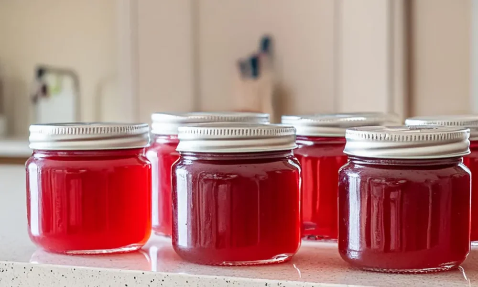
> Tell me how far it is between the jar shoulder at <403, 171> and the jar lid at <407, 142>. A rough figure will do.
Roughly 2 cm.
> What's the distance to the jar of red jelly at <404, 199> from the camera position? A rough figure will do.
The depth is 60 cm.
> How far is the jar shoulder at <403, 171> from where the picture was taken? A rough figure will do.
Somewhere near 60 cm.
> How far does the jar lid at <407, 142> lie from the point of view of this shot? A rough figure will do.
It's roughly 60 cm from the lens.
